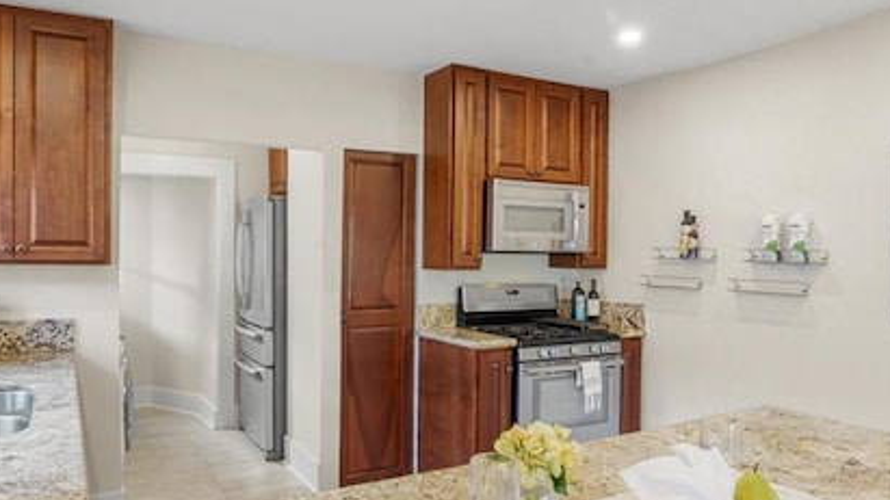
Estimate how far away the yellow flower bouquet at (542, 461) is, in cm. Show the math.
Endpoints: (494, 451), (580, 452)
Physical size ≈ 16.3 cm
Size in the image = sqrt((580 - 494)^2 + (452 - 451)^2) = 86 px
Focal length ≈ 670 px
Distance = focal length * physical size / size in the image = 670 * 16.3 / 86 = 127.0 cm
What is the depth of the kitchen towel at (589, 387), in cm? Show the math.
Endpoints: (589, 360), (594, 411)
Physical size ≈ 29.6 cm
Size in the image = sqrt((594 - 589)^2 + (411 - 360)^2) = 51 px
Distance = focal length * physical size / size in the image = 670 * 29.6 / 51 = 388.9 cm
